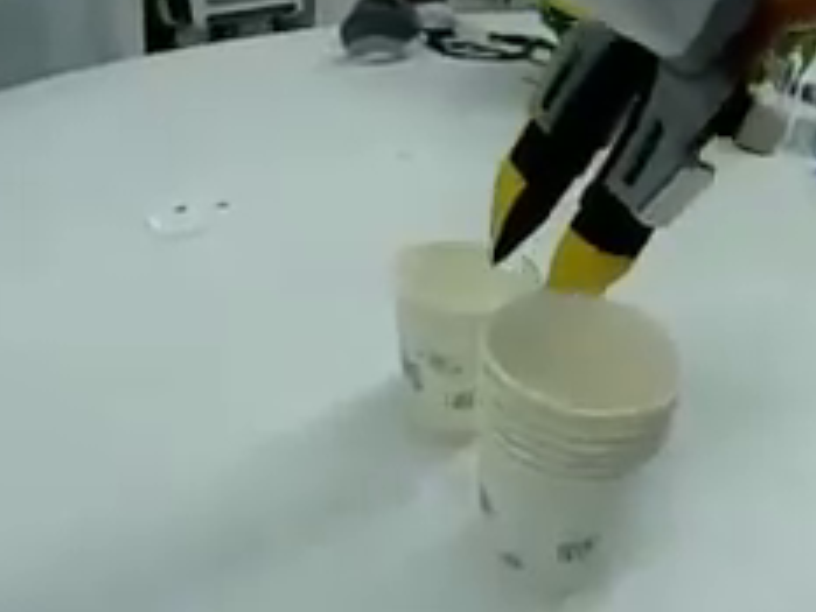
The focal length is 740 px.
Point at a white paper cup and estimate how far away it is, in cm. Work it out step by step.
Location: (450, 285)
Endpoints: (409, 408), (478, 247)
Apparent size = √((478 − 409)² + (408 − 247)²) = 175 px
Actual size ≈ 8.9 cm
Depth = focal length × actual size ÷ apparent size = 740 × 8.9 ÷ 175 = 37.6 cm
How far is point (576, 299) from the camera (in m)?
0.291
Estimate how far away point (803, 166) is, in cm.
82.0
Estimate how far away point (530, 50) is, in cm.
111.9
